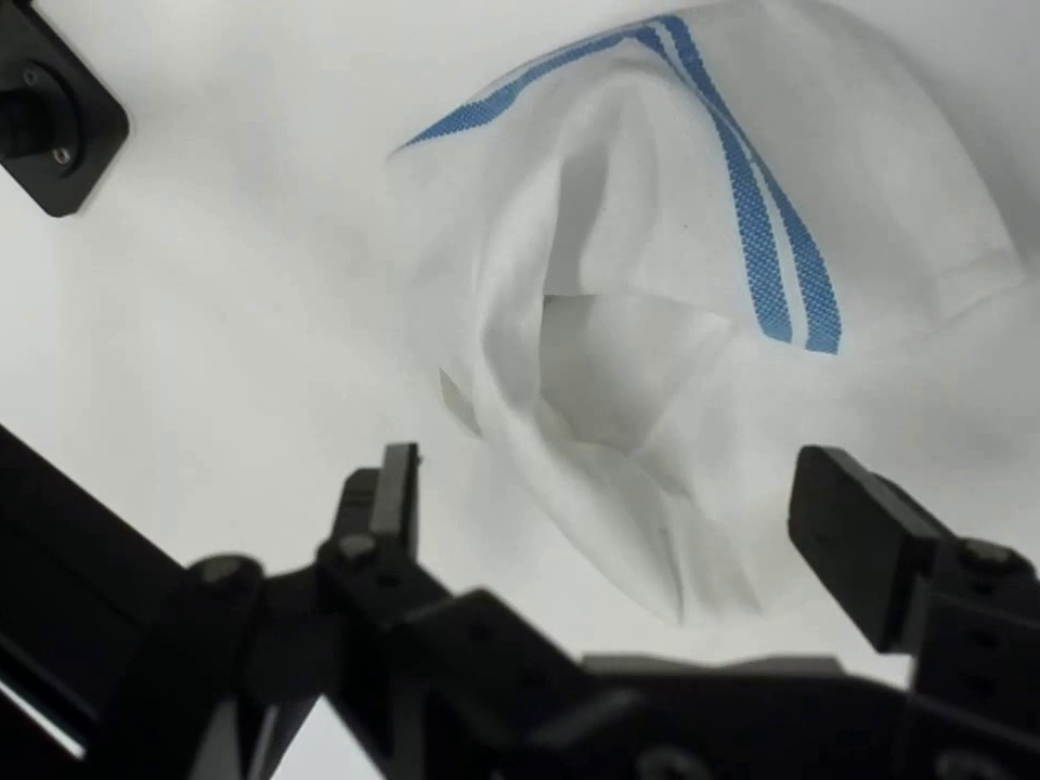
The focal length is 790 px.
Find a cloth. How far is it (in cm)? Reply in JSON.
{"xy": [717, 277], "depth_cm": 29.2}
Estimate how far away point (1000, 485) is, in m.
0.288
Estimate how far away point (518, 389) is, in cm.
34.5
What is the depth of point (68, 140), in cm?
39.7
